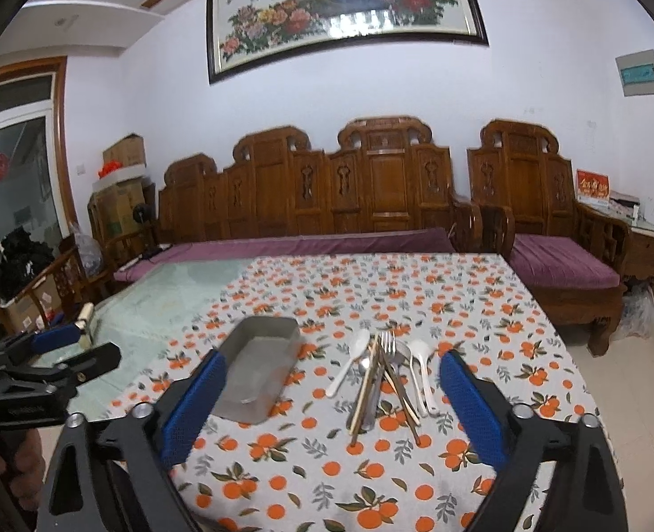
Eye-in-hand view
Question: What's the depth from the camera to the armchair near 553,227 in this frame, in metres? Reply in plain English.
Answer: 1.148 meters.

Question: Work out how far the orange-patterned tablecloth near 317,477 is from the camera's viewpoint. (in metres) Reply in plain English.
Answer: 0.253 meters or so.

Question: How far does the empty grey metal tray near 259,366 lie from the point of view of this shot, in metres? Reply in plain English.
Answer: About 0.452 meters from the camera.

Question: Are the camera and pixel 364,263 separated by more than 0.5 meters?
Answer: yes

